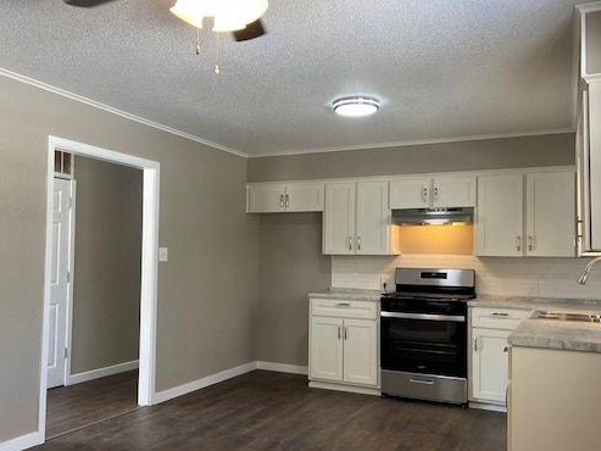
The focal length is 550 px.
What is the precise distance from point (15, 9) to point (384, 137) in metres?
3.38

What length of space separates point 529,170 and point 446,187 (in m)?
0.70

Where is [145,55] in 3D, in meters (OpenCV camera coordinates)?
(-0.88, -0.96, 3.11)

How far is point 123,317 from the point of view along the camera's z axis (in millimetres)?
5910

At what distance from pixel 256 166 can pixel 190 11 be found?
4131 mm

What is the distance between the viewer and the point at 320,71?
3.37m

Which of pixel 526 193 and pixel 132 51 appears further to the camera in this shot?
pixel 526 193

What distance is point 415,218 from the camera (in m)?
5.26

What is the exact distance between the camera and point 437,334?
487 centimetres

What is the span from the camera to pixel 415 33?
2.82 m

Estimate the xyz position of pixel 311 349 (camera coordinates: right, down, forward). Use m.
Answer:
(0.10, 1.21, 5.40)

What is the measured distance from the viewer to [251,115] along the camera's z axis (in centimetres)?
438

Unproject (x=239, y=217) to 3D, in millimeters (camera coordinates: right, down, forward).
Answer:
(-658, -84, 5924)

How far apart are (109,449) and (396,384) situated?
2565 millimetres

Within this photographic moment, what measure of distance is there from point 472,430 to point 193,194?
10.1ft

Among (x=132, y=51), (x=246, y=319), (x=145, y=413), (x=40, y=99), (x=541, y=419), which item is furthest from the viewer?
(x=246, y=319)

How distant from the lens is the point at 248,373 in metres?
5.90

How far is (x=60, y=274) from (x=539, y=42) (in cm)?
442

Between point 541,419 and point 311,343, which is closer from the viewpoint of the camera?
point 541,419

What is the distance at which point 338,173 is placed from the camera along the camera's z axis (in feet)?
18.6

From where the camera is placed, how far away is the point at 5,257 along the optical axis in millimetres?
3313

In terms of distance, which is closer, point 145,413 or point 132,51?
point 132,51

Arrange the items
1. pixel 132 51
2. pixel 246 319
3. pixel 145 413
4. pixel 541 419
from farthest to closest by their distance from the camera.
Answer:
pixel 246 319, pixel 145 413, pixel 132 51, pixel 541 419
